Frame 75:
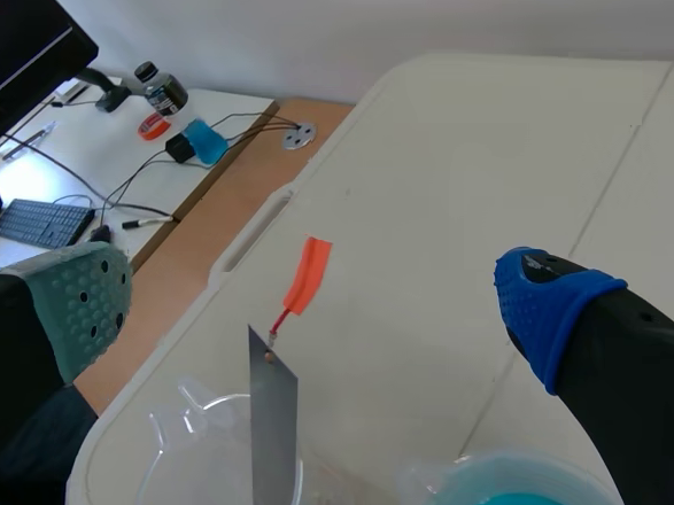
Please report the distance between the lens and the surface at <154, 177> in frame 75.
102.3 centimetres.
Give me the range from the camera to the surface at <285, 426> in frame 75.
20.5 centimetres.
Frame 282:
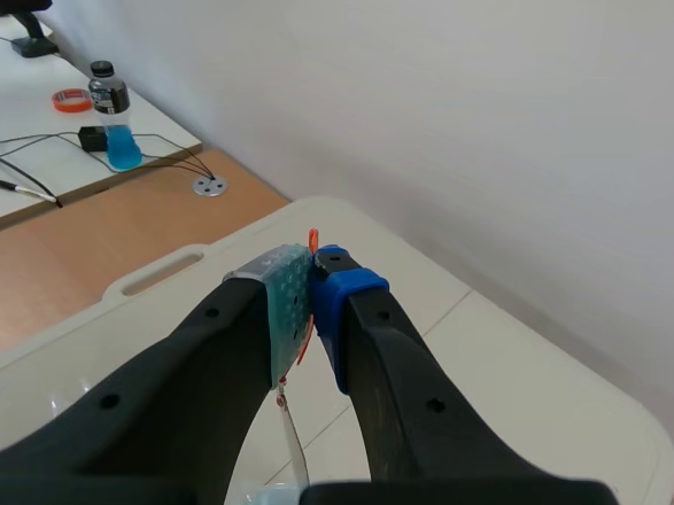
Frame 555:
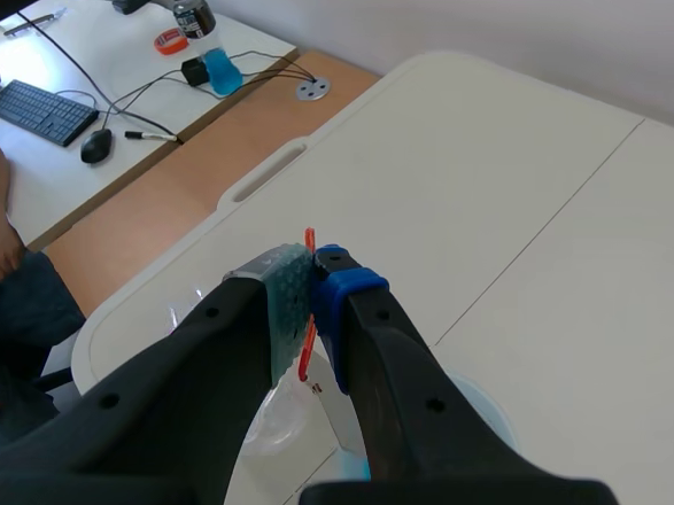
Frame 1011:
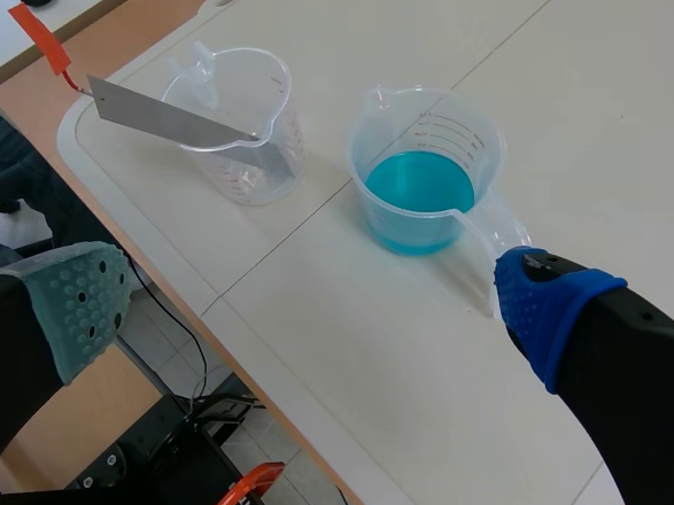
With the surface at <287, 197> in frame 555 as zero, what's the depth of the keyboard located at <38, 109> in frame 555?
65.1 centimetres.
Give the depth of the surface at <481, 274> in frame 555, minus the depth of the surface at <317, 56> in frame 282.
-38.4 centimetres.
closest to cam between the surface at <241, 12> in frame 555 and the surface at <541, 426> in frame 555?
The surface at <541, 426> in frame 555.
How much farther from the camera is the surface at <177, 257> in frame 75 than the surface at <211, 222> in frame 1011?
47.6 centimetres.
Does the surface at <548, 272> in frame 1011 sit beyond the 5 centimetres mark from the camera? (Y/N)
Y.
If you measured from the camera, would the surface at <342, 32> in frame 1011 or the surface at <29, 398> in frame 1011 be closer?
The surface at <29, 398> in frame 1011.
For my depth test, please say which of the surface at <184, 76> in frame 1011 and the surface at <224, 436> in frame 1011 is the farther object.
The surface at <224, 436> in frame 1011.
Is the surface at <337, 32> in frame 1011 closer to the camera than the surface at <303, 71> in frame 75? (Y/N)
Y.
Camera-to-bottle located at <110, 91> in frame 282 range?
88.2 centimetres.
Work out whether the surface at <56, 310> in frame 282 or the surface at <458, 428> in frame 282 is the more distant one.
The surface at <56, 310> in frame 282.
